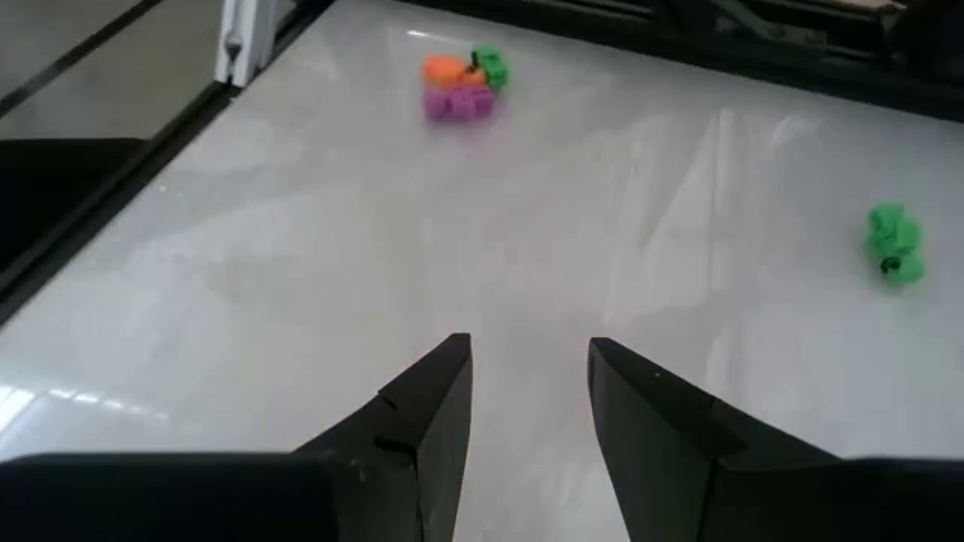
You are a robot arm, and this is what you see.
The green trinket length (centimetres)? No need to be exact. 4 cm
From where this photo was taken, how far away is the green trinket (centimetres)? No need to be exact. 20 cm
